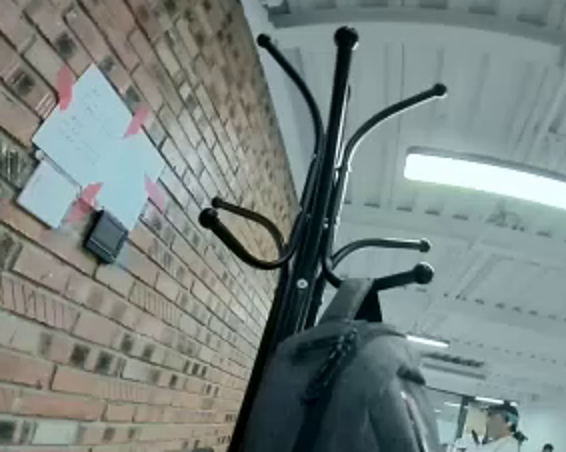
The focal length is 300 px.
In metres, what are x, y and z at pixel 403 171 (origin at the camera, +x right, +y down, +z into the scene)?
(0.795, -0.382, 2.033)

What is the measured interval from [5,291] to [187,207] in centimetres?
53.0

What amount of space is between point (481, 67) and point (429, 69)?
0.247 metres

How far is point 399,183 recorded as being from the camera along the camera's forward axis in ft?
6.985

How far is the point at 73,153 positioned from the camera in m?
0.487

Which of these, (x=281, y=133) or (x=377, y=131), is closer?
(x=281, y=133)

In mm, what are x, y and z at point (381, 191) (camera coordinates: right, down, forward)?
(717, -269, 2257)

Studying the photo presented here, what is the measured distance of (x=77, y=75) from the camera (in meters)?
0.479

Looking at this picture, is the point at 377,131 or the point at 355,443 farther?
the point at 377,131

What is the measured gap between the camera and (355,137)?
0.447 meters

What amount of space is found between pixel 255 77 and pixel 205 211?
1.063 metres

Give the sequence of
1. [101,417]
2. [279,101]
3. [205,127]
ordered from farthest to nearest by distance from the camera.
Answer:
[279,101]
[205,127]
[101,417]

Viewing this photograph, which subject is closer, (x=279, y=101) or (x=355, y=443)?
(x=355, y=443)

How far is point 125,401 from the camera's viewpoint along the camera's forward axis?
1.980 ft

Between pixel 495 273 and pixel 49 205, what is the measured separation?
122.39 inches

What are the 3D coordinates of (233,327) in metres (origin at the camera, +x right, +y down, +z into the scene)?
(-0.202, 0.410, 1.172)

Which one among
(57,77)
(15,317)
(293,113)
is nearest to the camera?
(15,317)

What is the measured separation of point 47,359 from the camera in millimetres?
417

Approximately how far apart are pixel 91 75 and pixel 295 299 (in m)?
0.566

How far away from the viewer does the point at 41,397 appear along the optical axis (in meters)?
0.392

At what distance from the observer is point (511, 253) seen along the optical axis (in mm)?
2086

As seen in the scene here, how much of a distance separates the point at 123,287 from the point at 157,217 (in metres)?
0.198

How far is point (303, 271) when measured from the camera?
331 millimetres
